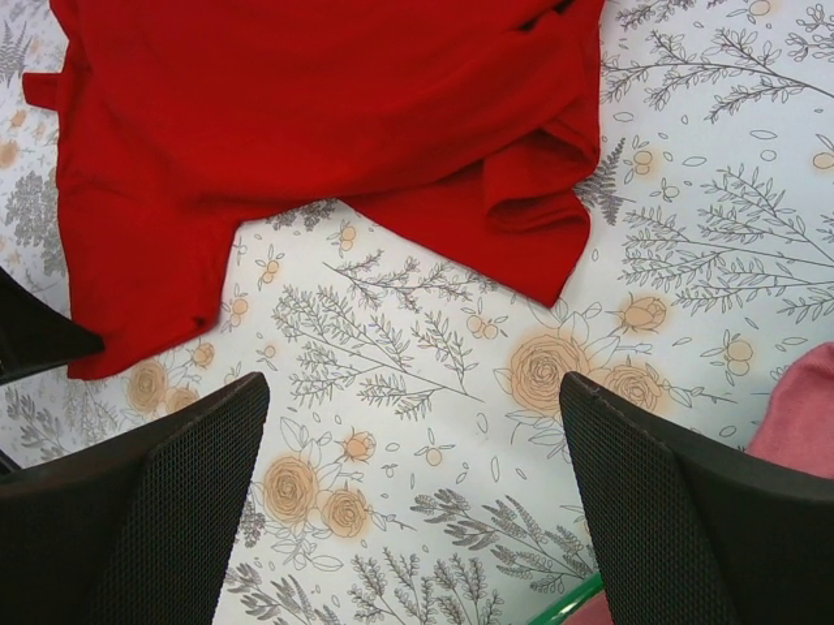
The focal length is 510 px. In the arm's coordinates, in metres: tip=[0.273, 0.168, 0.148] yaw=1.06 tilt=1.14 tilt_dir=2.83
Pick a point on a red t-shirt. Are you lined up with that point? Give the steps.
Red t-shirt: pixel (213, 116)
Where the gripper would land if lowered vertically: (515, 408)
Error right in the picture ≈ -0.225 m
Error up in the picture ≈ 0.227 m
Picture right, in the arm's axes = (cos(yaw), sin(yaw)) = (cos(1.06), sin(1.06)) = (0.489, 0.872)
Picture up, in the arm's axes = (-sin(yaw), cos(yaw)) = (-0.872, 0.489)
Move = error right × picture right + error up × picture up = -0.225 × (0.489, 0.872) + 0.227 × (-0.872, 0.489) = (-0.308, -0.085) m
Target = tip + move = (0.273, 0.168) + (-0.308, -0.085) = (-0.035, 0.083) m
Length of the move = √((-0.308)² + (-0.085)²) = 0.320 m
Lined up (within 0.02 m)? 0.320 ≥ 0.02, so no
